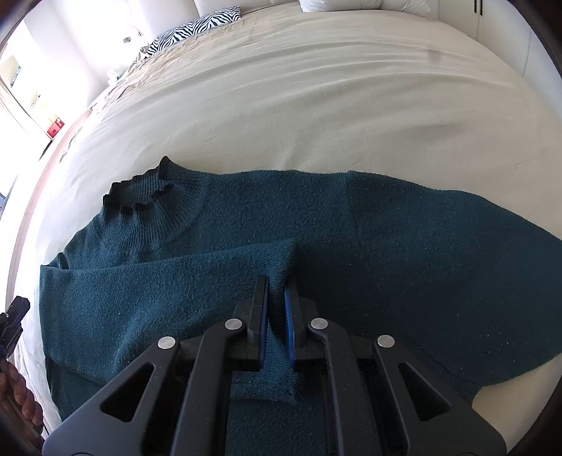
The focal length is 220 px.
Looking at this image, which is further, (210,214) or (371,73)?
(371,73)

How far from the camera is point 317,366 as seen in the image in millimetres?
62

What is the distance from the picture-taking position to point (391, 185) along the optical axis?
136 millimetres

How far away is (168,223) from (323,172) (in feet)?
0.451

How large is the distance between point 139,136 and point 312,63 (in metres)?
0.296

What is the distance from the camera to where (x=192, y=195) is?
177 millimetres

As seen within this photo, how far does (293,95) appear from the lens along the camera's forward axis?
0.226 meters

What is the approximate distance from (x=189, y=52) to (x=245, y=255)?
823 mm

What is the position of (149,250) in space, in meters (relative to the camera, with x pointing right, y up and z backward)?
(-0.109, -0.022, -0.166)

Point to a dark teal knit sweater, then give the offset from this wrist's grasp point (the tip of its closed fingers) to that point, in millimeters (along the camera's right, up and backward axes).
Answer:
(421, 263), offset (86, 14, 24)

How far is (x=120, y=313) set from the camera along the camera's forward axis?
139mm

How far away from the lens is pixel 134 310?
0.445ft

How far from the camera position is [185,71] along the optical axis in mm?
395

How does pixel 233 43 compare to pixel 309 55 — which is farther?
pixel 233 43

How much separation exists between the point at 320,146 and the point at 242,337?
16.4cm

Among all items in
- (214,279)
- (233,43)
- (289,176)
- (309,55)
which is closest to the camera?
(214,279)

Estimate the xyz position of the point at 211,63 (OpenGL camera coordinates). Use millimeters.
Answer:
(-144, 369, -374)

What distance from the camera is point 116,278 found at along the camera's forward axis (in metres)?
0.157
